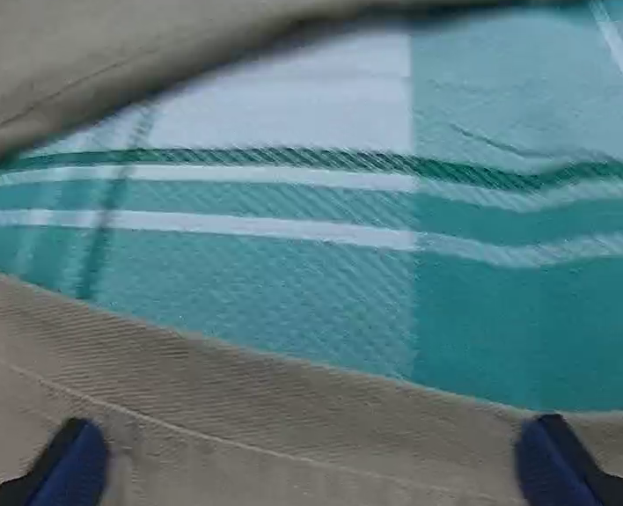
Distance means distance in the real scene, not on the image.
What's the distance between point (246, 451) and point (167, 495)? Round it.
About 2 cm

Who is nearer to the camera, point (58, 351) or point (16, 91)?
Point (58, 351)

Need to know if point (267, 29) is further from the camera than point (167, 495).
Yes

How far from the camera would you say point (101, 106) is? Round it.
About 17 cm

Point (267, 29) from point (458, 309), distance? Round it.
About 12 cm

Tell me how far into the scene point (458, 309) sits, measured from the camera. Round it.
About 11 cm

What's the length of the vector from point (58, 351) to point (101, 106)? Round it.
About 9 cm

